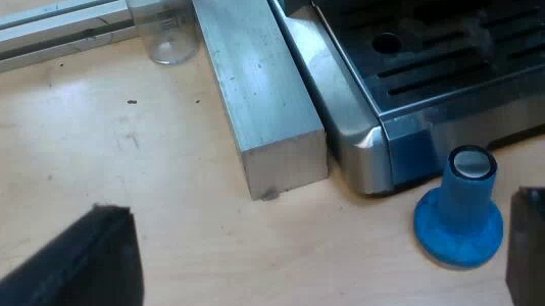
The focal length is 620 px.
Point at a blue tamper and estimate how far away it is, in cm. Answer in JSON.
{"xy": [457, 220], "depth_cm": 33.6}
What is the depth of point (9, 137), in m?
0.44
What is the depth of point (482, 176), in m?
0.31
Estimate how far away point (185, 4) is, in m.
0.45
